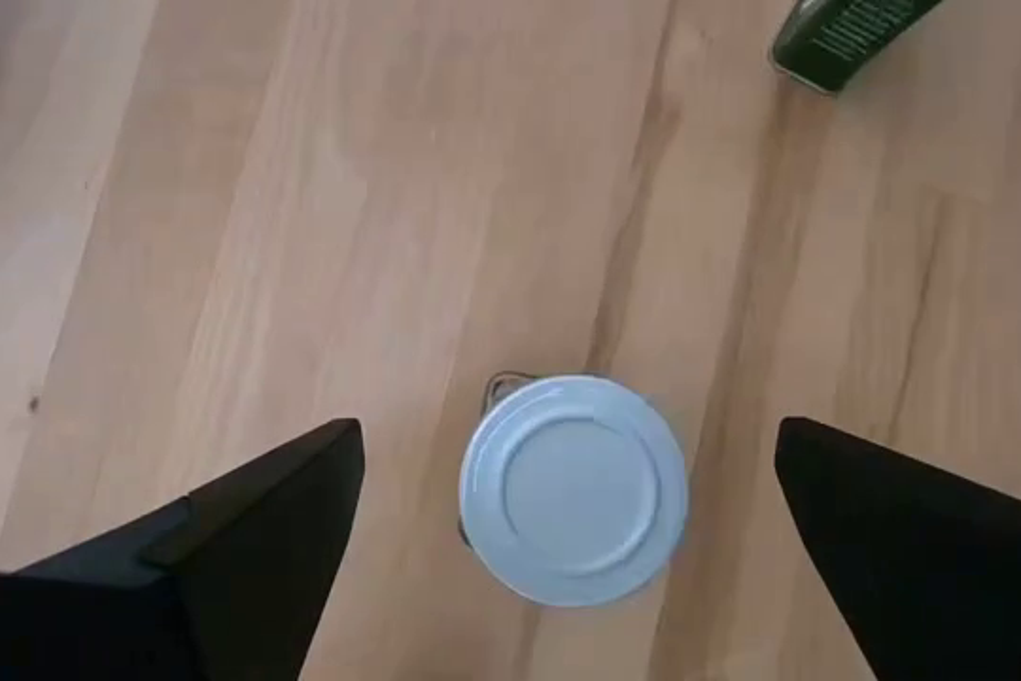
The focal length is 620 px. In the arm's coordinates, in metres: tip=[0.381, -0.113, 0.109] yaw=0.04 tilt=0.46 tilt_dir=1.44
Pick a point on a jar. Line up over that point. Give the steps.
Jar: at (577, 490)
Going straight down, the gripper lands at: (558, 451)
Offset right in the image ~ 0.003 m
Offset up in the image ~ -0.007 m
Image right, in the arm's axes = (cos(yaw), sin(yaw)) = (cos(0.04), sin(0.04)) = (0.999, 0.040)
Image up, in the arm's axes = (-sin(yaw), cos(yaw)) = (-0.040, 0.999)
Move = offset right * image right + offset up * image up = 0.003 * (0.999, 0.040) + (-0.007) * (-0.040, 0.999) = (0.003, -0.007) m
Goal = tip + move = (0.381, -0.113) + (0.003, -0.007) = (0.384, -0.120) m
Distance to move = sqrt(0.003**2 + (-0.007)**2) = 0.008 m
Already lined up (within 0.02 m)? 0.008 < 0.02, so yes
